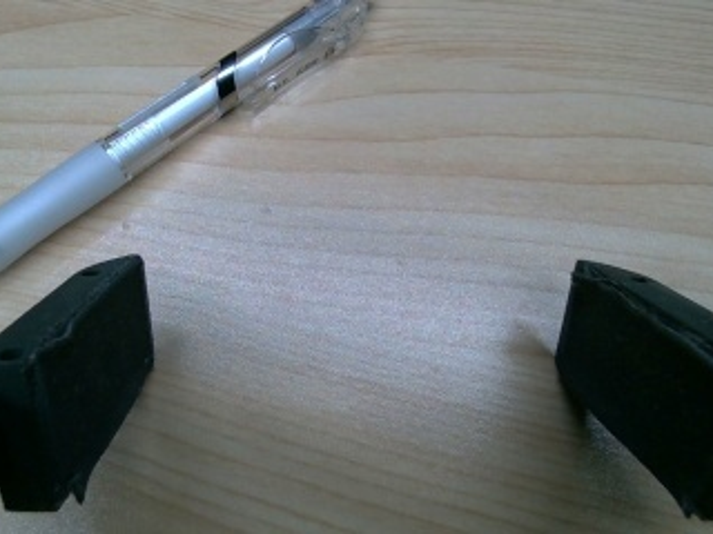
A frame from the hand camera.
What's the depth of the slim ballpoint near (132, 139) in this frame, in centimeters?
10.9 centimeters
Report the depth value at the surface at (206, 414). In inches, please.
3.6 inches
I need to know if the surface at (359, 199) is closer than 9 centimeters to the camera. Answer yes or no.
No
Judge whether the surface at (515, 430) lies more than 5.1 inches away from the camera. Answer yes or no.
No
